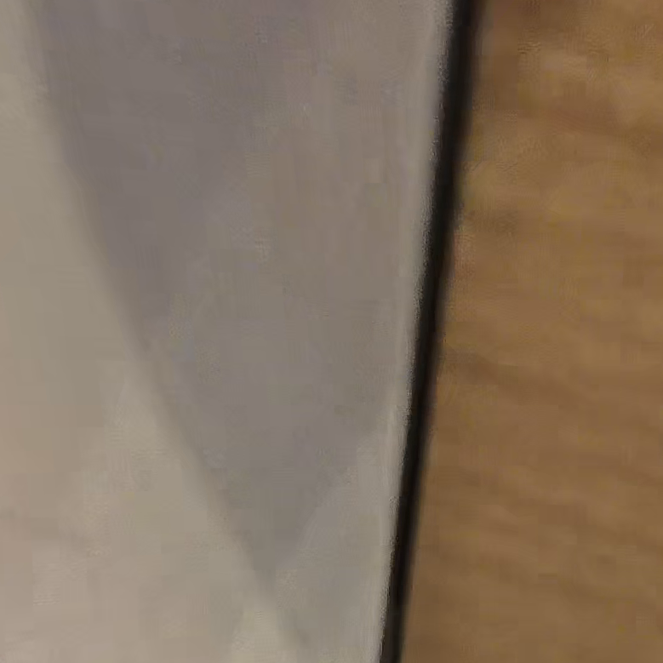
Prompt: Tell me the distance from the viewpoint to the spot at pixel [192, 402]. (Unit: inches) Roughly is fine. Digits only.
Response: 1

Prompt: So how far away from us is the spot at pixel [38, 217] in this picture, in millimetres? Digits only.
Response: 27

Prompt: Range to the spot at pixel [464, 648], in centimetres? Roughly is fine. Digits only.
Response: 3

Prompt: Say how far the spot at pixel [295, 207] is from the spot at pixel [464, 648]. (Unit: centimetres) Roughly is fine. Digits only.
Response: 2

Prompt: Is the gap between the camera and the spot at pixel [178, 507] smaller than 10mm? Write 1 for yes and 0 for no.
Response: 0

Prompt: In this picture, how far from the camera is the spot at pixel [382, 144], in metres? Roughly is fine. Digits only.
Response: 0.02

